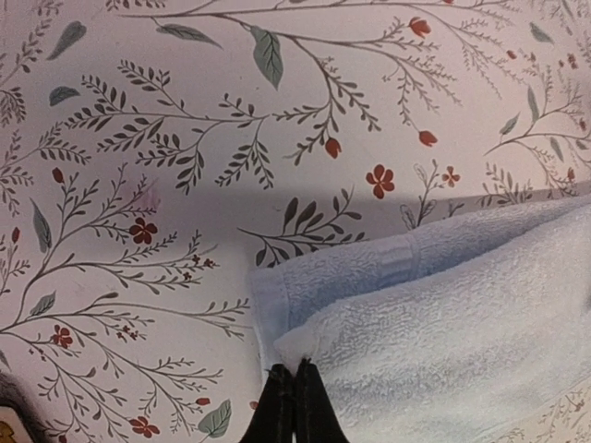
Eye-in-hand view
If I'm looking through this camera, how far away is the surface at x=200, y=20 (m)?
0.149 m.
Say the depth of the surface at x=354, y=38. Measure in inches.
6.2 in.
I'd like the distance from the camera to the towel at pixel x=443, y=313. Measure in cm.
12.8 cm.
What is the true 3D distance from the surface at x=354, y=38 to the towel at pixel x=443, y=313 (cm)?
15.3 cm.
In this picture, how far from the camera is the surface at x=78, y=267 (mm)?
147 mm.
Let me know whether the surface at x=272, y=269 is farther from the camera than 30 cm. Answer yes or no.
No.
